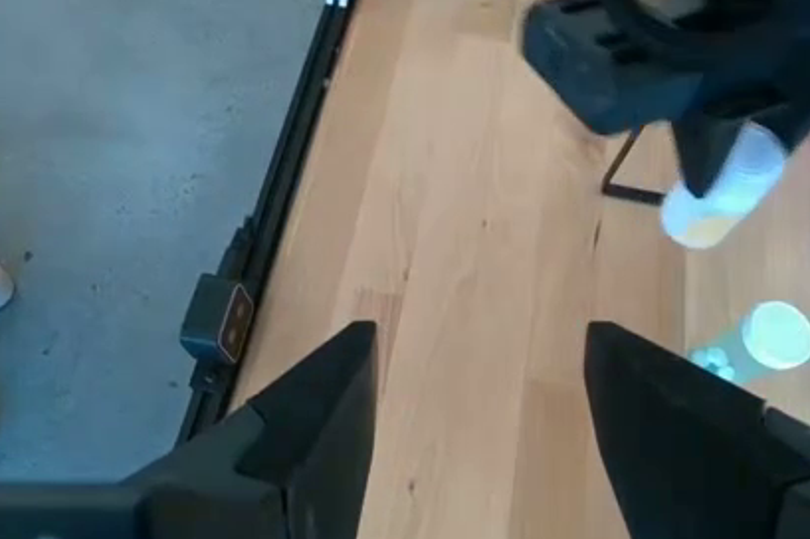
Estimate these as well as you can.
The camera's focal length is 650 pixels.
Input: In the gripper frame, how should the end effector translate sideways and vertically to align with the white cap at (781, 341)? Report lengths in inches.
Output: right: 5.2 inches, down: 2.7 inches
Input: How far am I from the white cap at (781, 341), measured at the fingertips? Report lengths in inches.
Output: 7.7 inches
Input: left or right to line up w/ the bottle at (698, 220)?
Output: right
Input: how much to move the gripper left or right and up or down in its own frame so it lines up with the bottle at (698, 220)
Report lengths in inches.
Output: right: 4.6 inches, down: 1.5 inches
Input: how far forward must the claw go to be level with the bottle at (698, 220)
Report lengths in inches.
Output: 7.2 inches
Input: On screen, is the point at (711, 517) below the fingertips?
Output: yes
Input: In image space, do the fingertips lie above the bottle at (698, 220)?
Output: no
